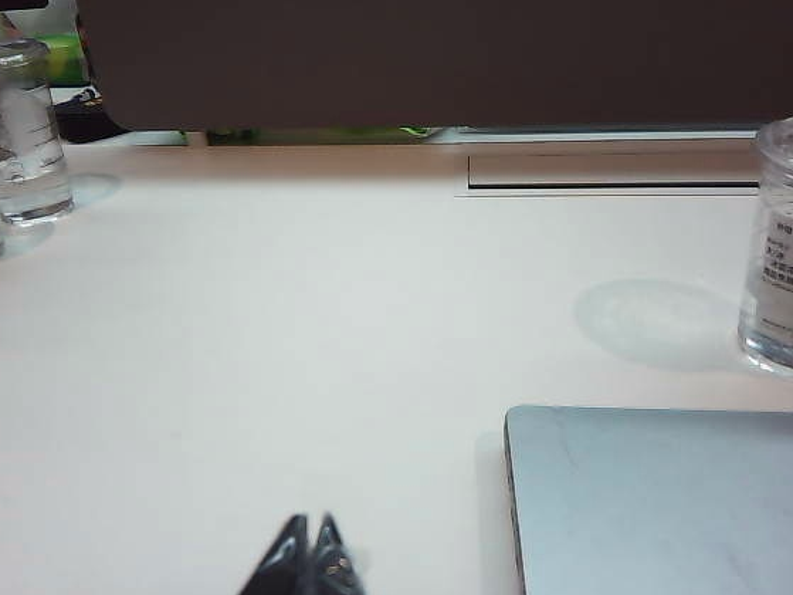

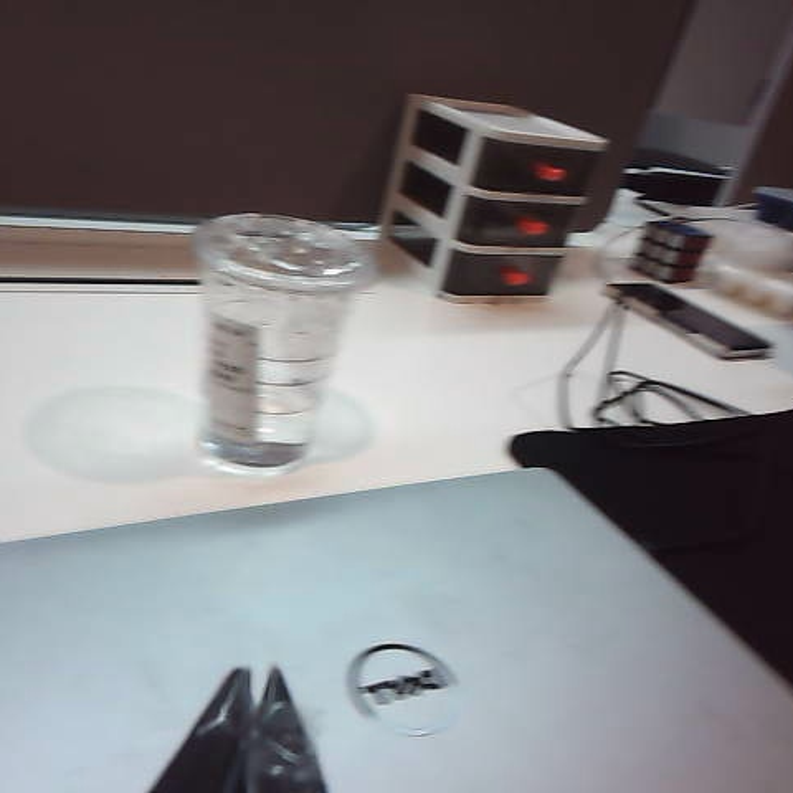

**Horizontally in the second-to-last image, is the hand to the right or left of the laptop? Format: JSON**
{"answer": "left"}

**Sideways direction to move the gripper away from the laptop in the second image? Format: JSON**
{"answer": "right"}

